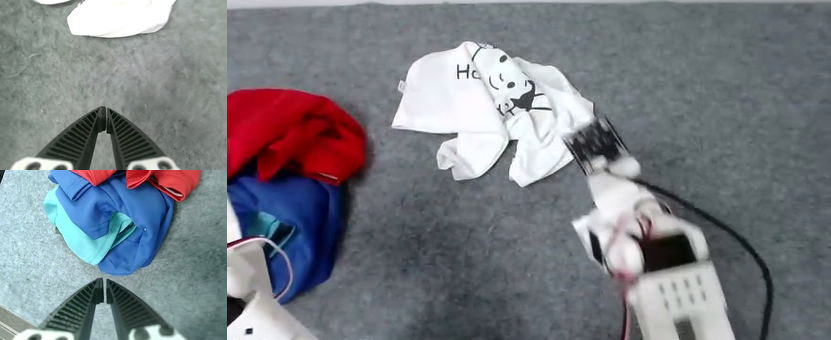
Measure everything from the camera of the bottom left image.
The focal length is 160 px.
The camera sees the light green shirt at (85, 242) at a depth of 23.2 cm.
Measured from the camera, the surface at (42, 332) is 7.3 cm away.
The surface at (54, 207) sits 25.9 cm from the camera.
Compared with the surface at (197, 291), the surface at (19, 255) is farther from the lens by 9.2 cm.
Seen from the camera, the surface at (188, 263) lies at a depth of 25.3 cm.
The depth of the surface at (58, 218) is 24.1 cm.
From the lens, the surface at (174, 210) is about 26.5 cm away.
